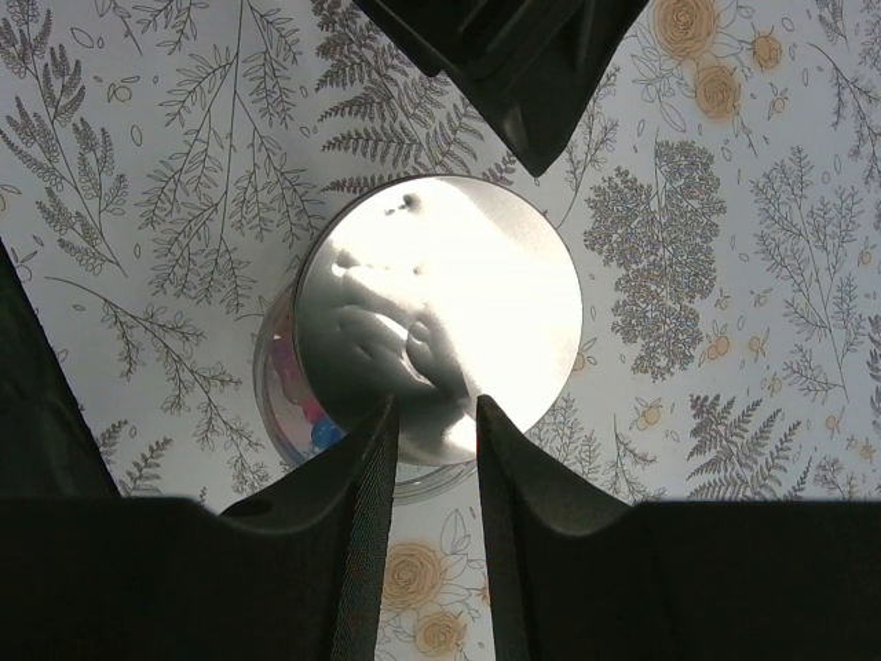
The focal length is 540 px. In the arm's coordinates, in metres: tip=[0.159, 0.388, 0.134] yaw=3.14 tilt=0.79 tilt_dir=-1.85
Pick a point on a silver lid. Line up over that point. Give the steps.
Silver lid: pixel (438, 295)
Spot straight below the gripper: (427, 397)
Error right in the image ≈ 0.003 m
Error up in the image ≈ 0.030 m
Image right, in the arm's axes = (cos(yaw), sin(yaw)) = (cos(3.14), sin(3.14)) = (-1.000, 0.002)
Image up, in the arm's axes = (-sin(yaw), cos(yaw)) = (-0.002, -1.000)
Move = error right × image right + error up × image up = 0.003 × (-1.000, 0.002) + 0.030 × (-0.002, -1.000) = (-0.003, -0.030) m
Goal = tip + move = (0.159, 0.388) + (-0.003, -0.030) = (0.156, 0.358) m
Distance to move = √((-0.003)² + (-0.030)²) = 0.030 m
Lined up before the move (within 0.02 m)? 0.030 ≥ 0.02, so no
